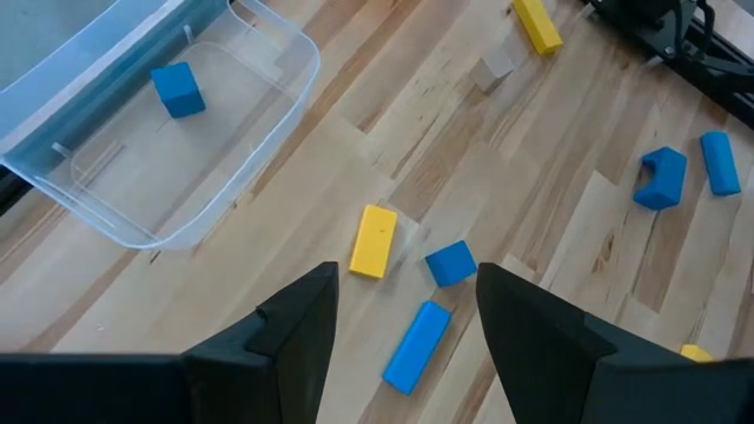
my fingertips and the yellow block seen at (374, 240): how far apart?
22.3 cm
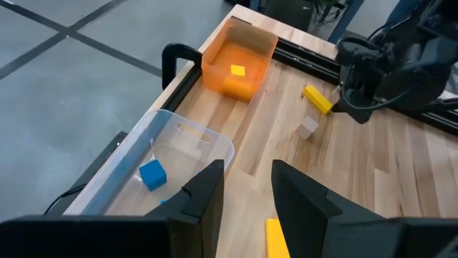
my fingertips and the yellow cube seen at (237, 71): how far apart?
41.3 cm
